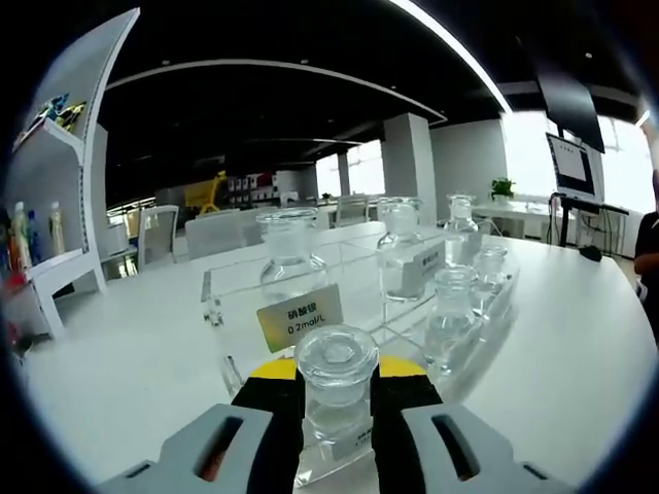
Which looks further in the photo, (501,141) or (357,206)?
(501,141)

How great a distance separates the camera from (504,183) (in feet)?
6.582

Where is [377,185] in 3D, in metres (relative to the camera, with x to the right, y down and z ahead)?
(1.024, -1.617, 5.190)

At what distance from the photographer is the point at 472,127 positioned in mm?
3628

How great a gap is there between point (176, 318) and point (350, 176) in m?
5.888

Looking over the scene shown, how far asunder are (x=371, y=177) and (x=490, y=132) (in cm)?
323.8

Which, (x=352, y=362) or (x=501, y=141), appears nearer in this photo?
(x=352, y=362)

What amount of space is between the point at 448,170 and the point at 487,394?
541.5 centimetres

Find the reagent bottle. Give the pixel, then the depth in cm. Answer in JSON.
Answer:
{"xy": [335, 389], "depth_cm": 7.7}

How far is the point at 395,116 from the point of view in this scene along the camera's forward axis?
395.1 centimetres

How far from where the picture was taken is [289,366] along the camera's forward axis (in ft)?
0.288

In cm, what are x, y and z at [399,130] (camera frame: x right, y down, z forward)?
(129.2, -248.1, 386.1)

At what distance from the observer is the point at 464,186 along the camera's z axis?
165.87 inches

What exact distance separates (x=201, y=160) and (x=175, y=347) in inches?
227.69

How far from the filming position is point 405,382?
0.073 metres

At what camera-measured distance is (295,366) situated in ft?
0.289

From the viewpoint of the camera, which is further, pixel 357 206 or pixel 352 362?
pixel 357 206

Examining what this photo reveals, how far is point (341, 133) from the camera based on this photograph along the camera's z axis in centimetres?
494.4
